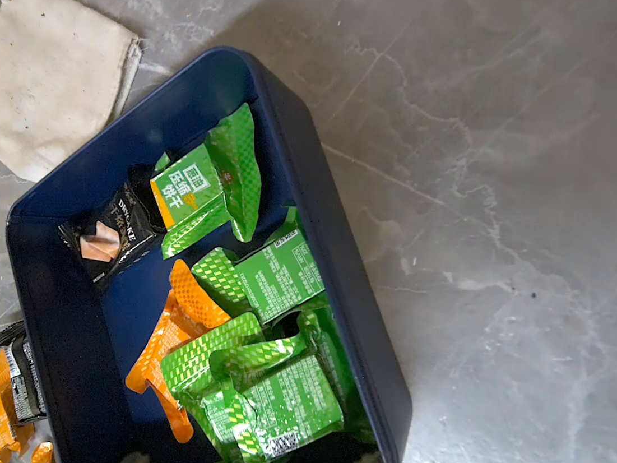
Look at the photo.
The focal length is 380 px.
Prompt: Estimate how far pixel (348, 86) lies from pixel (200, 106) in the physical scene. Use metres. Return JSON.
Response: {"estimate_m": 0.077}

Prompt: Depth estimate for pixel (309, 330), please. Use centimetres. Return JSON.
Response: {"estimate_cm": 18.5}

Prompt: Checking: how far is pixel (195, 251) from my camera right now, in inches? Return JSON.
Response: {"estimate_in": 9.0}

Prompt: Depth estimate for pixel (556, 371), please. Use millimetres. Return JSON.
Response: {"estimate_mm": 176}

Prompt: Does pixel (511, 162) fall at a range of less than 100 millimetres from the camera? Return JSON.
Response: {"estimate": false}

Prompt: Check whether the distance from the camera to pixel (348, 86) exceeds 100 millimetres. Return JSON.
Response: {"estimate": true}

